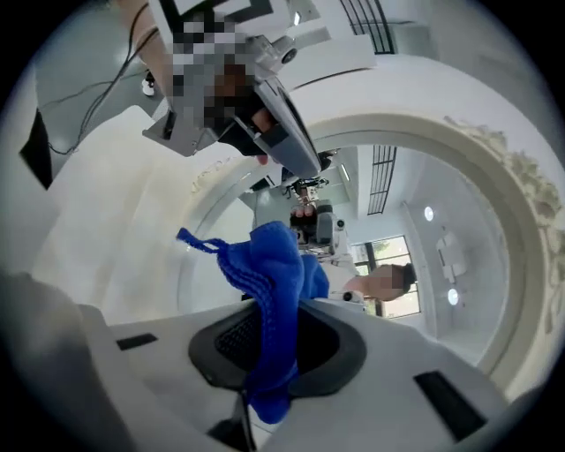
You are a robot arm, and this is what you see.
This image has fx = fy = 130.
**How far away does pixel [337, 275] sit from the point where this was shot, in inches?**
23.1 inches

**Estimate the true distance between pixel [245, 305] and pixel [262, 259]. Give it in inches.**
1.4 inches

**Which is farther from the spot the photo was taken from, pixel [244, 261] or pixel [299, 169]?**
pixel [299, 169]

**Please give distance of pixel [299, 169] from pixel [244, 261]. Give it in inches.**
3.8 inches

